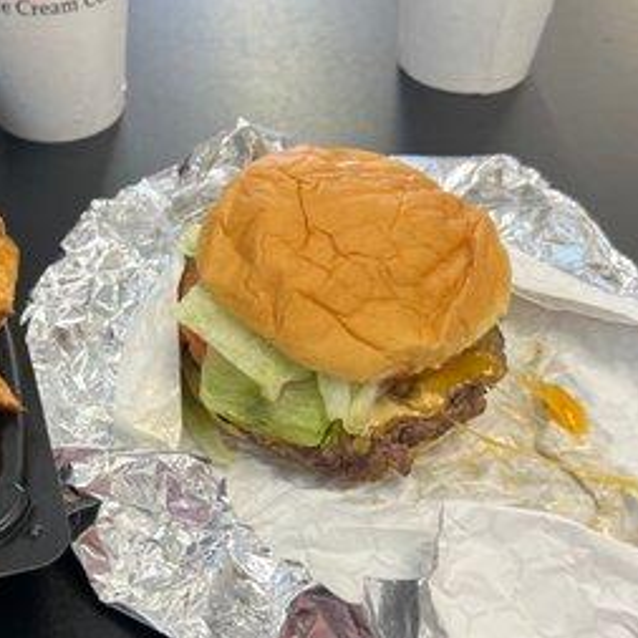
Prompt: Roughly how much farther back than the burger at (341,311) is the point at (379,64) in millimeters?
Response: Roughly 165 millimetres.

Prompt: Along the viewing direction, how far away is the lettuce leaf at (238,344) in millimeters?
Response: Roughly 563 millimetres.

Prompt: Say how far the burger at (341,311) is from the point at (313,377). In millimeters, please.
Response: Roughly 28 millimetres.

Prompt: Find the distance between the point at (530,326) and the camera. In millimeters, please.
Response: Roughly 612 millimetres.

